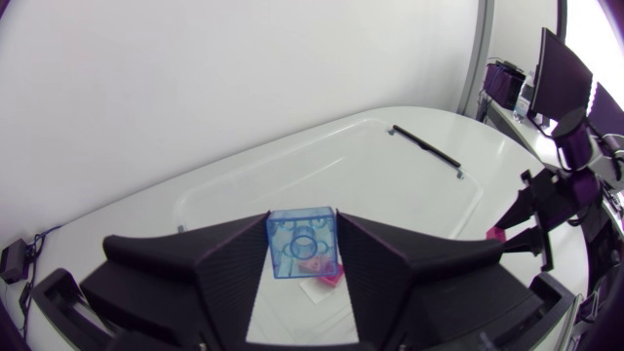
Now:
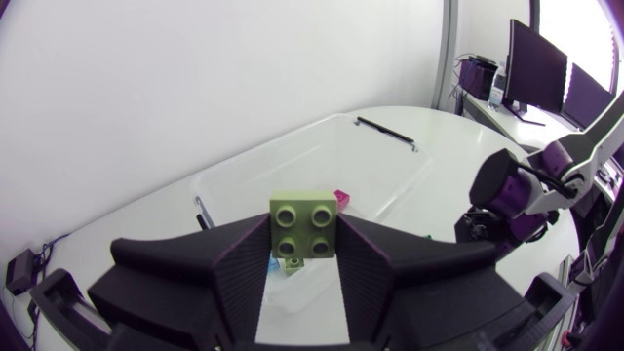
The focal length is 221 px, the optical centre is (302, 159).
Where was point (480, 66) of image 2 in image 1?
[507, 73]
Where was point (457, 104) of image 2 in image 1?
[480, 110]
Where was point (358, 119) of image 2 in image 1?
[393, 128]
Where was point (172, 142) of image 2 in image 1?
[171, 134]
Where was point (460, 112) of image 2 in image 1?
[482, 118]
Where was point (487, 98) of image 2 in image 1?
[512, 108]
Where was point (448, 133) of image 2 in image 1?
[476, 143]
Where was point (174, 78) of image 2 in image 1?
[175, 61]
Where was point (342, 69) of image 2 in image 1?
[368, 63]
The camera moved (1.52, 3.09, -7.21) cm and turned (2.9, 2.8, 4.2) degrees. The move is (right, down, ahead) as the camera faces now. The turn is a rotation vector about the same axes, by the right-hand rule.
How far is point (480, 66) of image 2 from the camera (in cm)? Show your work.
Same point in image 1: (507, 73)
Lens distortion: too large to triangulate
Estimated depth ≈ 90.3 cm
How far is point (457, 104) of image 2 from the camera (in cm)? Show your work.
Same point in image 1: (480, 110)
Lens distortion: too large to triangulate
Estimated depth ≈ 117.7 cm
